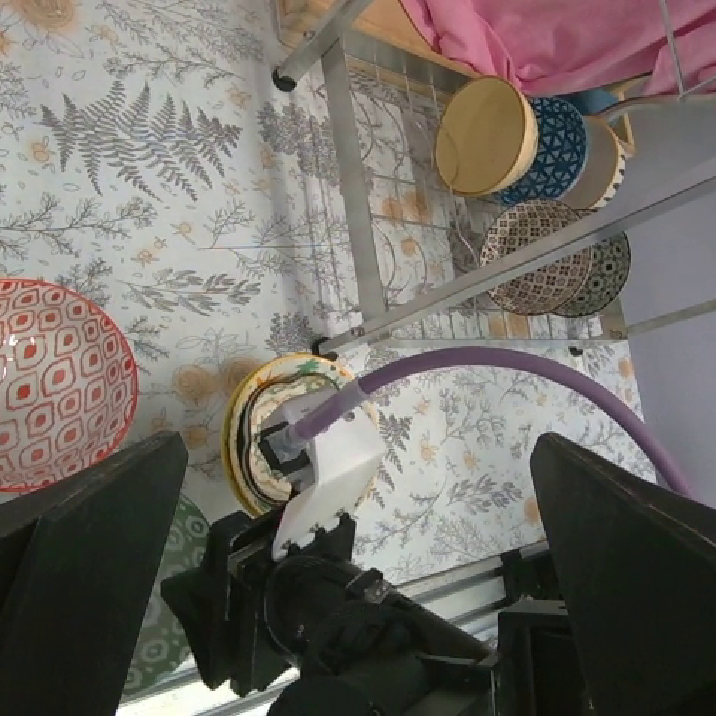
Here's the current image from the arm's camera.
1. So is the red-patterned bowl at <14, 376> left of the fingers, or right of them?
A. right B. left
B.
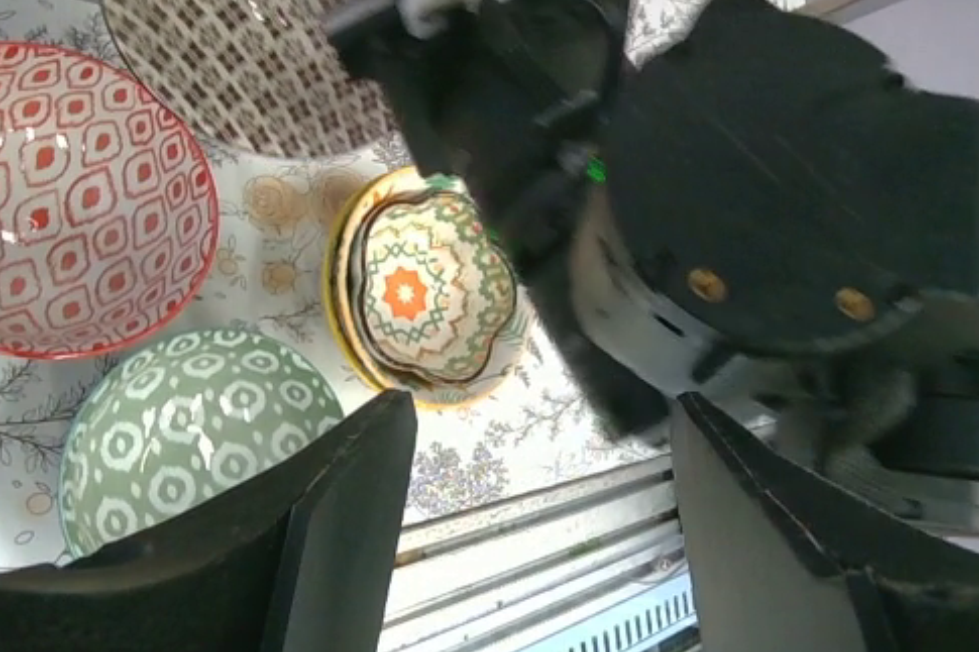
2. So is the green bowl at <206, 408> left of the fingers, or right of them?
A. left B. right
A.
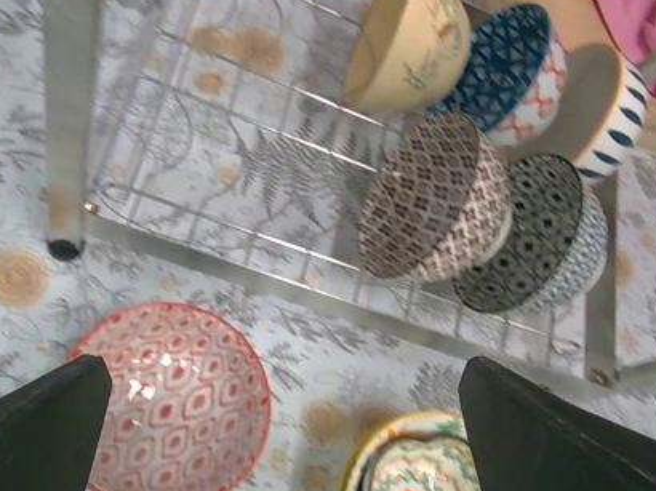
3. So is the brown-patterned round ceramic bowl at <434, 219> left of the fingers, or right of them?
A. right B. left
A.
